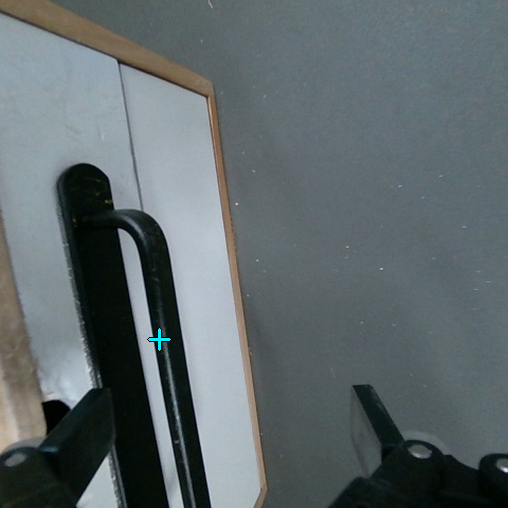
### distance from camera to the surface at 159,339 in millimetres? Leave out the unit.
166

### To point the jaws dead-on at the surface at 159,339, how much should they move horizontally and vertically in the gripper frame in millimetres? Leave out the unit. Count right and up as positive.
(-30, 29)

